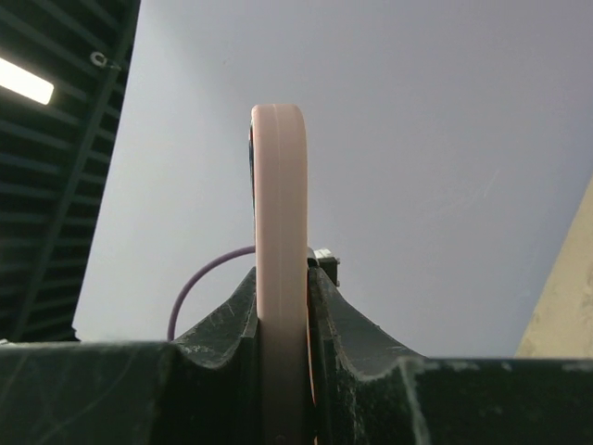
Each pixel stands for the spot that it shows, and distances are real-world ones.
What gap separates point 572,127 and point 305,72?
0.47 metres

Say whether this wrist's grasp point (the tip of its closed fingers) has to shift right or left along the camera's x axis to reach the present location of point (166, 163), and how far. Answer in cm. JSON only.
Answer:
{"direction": "left", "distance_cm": 28.0}

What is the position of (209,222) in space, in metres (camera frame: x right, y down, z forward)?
(-0.183, 0.001, 0.847)

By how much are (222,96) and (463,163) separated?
1.580 feet

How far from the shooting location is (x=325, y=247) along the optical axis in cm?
76.1

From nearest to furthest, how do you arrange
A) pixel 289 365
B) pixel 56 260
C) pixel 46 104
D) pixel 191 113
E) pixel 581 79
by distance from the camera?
pixel 289 365
pixel 581 79
pixel 191 113
pixel 46 104
pixel 56 260

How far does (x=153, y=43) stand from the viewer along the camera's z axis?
85.7cm

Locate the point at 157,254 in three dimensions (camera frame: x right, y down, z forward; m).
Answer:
(-0.312, 0.071, 0.894)

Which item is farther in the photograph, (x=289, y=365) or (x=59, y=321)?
(x=59, y=321)

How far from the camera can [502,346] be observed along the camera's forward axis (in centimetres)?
69.7

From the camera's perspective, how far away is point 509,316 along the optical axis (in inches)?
27.34

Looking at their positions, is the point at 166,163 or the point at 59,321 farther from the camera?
the point at 59,321

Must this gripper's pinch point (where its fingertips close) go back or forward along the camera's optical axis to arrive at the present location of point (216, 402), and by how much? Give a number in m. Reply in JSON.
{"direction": "back", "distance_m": 0.100}

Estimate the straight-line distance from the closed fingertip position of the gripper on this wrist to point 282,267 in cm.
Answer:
5.8

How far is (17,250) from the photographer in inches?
96.35

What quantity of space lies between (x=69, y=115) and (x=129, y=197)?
201.5 cm

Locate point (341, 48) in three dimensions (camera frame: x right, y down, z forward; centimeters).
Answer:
(8.3, -32.4, 75.3)

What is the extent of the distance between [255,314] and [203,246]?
0.78m

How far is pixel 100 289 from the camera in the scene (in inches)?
37.90

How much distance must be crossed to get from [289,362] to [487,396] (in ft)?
0.22

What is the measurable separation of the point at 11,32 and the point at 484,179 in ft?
8.08

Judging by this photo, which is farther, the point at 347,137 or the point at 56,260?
the point at 56,260

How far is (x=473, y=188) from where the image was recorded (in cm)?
70.7

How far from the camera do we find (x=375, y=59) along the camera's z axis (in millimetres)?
741

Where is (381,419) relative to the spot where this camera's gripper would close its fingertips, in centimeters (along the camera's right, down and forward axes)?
(1.2, -0.8, -10.7)

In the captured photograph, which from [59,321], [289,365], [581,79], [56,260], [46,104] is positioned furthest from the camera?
[59,321]

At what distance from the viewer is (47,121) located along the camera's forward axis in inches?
94.47
